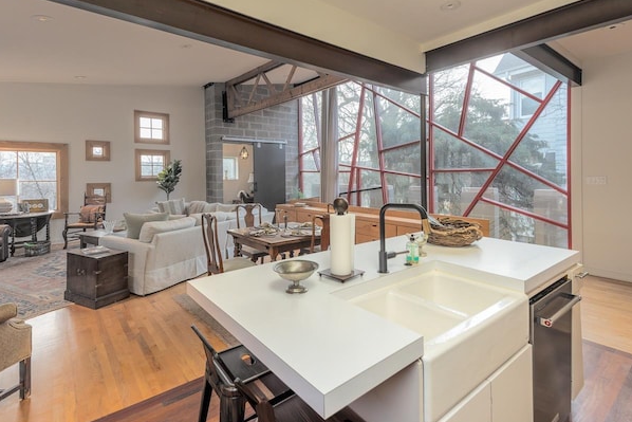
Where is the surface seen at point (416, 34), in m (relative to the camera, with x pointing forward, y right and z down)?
(3.30, 0.96, -1.67)

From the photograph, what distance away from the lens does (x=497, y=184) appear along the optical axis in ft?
17.4

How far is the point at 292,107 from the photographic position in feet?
30.3

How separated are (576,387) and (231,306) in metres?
1.90

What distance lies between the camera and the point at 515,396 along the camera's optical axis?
4.19 ft

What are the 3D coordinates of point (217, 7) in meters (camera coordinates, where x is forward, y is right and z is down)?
(2.18, -0.62, -1.27)

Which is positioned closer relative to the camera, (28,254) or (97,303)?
(97,303)

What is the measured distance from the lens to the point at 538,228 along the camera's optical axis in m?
4.89

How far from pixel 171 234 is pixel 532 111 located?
5101 mm

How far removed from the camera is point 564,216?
4.67 meters

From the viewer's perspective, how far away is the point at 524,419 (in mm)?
1347

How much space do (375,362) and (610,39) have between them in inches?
184

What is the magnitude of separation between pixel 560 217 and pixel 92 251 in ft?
19.4

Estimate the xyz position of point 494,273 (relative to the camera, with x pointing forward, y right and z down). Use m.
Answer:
(1.53, 0.79, 0.28)

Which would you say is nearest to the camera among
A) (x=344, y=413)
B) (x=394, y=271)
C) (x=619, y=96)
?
(x=344, y=413)

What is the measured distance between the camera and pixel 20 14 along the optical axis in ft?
10.8

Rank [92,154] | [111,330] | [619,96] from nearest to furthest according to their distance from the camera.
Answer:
[111,330], [619,96], [92,154]

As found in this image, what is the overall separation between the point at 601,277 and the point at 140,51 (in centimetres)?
683

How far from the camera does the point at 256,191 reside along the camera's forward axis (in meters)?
8.60

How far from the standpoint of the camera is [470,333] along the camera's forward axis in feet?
3.49

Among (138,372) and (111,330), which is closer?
(138,372)

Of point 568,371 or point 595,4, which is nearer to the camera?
point 568,371

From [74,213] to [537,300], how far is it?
775 cm
